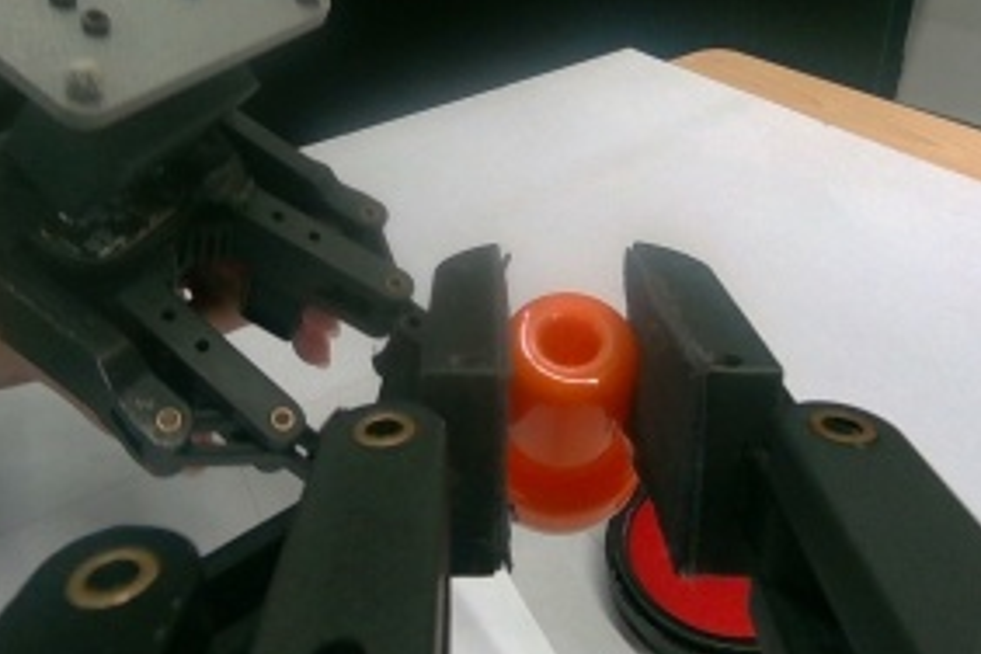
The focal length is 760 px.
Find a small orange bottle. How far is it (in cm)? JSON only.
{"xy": [575, 353], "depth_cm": 9.6}
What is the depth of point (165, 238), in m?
0.17
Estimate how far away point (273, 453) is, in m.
0.16
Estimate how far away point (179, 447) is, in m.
0.15
